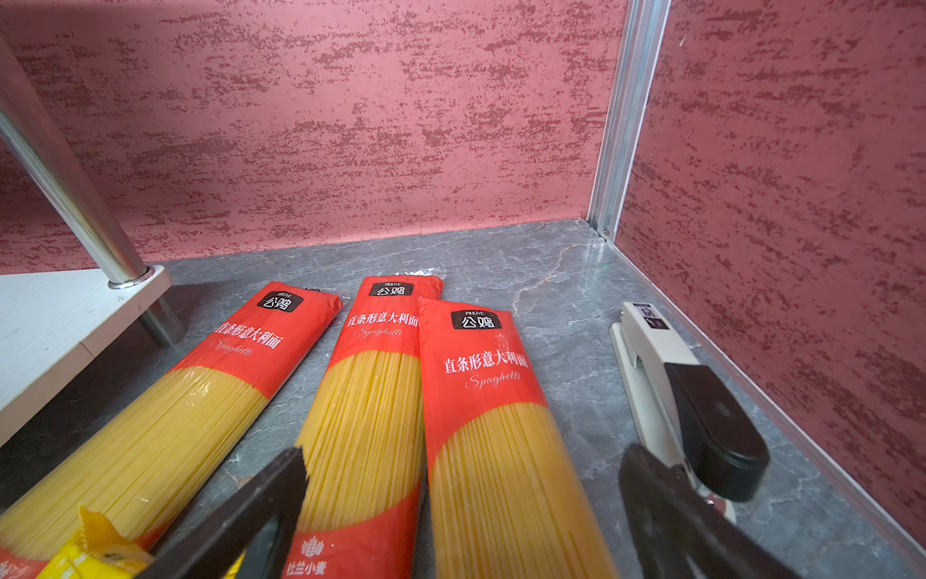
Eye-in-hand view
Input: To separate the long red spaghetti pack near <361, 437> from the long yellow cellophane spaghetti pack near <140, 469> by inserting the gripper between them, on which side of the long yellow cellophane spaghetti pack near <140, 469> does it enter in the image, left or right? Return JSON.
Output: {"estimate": "right"}
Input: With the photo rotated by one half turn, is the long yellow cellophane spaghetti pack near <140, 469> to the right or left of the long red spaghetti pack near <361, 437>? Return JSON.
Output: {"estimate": "right"}
